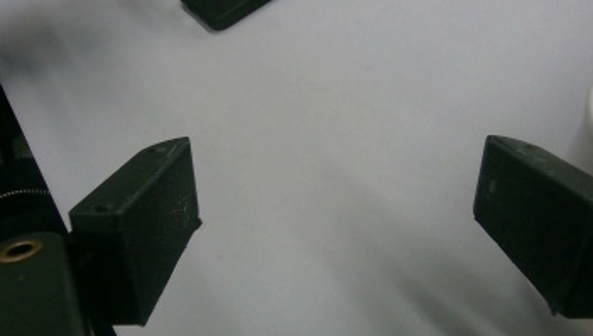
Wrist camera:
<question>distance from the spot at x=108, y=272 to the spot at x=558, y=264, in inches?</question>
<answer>They're about 3.5 inches apart.</answer>
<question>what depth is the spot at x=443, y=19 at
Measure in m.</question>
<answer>Around 0.236 meters.</answer>
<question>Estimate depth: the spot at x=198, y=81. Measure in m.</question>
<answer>The camera is 0.263 meters from the spot at x=198, y=81.</answer>
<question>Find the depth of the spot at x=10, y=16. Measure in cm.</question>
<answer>About 40.8 centimeters.</answer>
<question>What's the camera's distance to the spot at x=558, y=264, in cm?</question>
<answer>Depth: 7.2 centimeters.</answer>
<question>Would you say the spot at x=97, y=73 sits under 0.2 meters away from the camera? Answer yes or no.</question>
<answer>no</answer>
